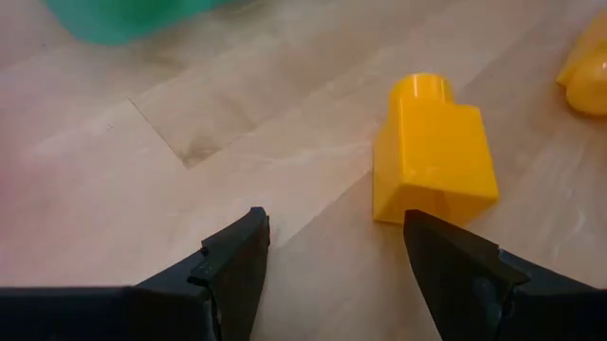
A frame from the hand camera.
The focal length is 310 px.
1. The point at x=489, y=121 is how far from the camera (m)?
0.156
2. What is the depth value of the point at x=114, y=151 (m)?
0.120
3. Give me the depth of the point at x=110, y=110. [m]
0.130
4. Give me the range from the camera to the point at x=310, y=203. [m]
0.120
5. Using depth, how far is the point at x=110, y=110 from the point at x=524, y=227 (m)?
0.181
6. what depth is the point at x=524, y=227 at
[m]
0.127
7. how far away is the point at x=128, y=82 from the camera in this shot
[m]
0.138
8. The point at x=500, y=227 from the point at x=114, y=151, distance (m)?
0.159
